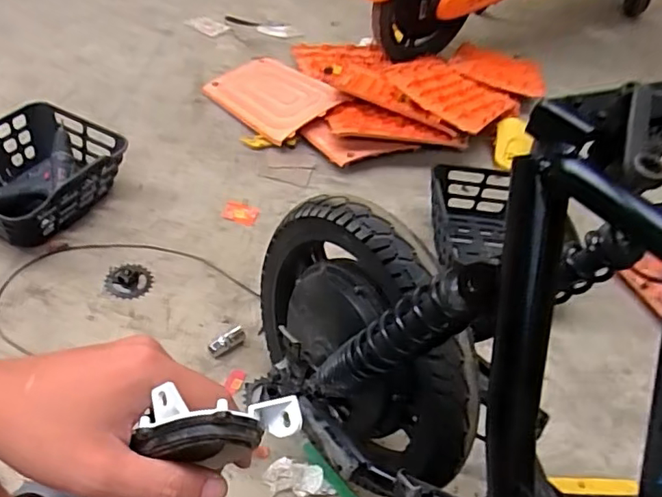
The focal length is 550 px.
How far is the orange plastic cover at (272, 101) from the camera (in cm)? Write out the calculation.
Endpoints: (202, 87), (342, 101)
Real size ≈ 37.1 cm
Apparent size = √((342 − 202)² + (101 − 87)²) = 141 px
Distance from the camera = focal length × real size ÷ apparent size = 550 × 37.1 ÷ 141 = 144.7 cm
